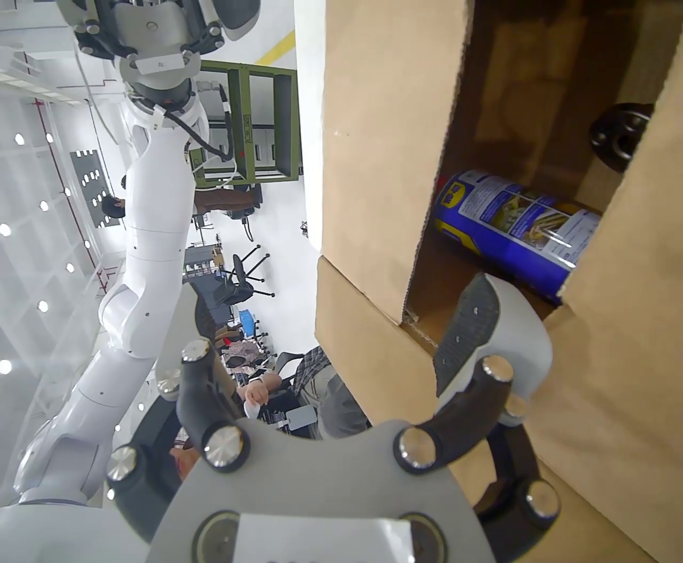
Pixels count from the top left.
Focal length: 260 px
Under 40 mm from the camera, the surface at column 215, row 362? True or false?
False.

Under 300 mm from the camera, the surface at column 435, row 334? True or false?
True.

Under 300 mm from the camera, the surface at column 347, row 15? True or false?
True.

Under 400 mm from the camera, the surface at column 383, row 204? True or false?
True.

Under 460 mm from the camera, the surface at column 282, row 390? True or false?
False.

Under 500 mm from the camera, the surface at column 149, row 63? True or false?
True.

